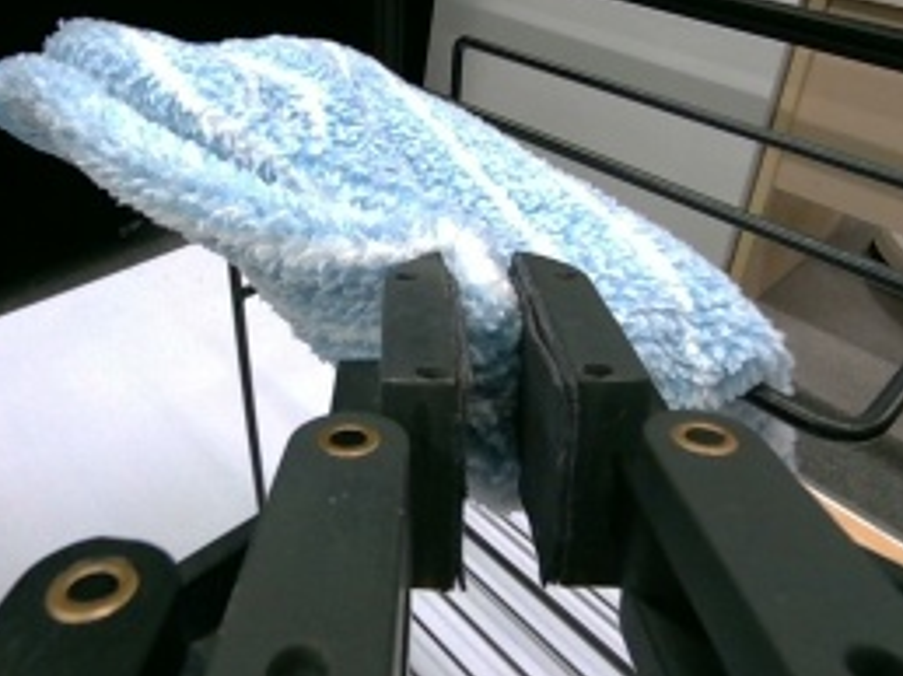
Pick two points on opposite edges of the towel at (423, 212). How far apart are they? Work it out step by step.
Actual size ≈ 5.1 cm
Endpoints: (316, 353), (489, 128)
Size in pixels = sqrt((489 - 316)^2 + (353 - 128)^2) = 284 px
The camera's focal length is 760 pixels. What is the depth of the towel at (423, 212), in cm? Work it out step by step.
Distance = focal length * actual size / size in pixels = 760 * 5.1 / 284 = 13.6 cm
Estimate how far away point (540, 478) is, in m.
0.086
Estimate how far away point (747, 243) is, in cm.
147.9
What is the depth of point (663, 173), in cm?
151.6
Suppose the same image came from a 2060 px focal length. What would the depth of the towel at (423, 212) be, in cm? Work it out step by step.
Distance = focal length * actual size / size in pixels = 2060 * 5.1 / 284 = 37.0 cm
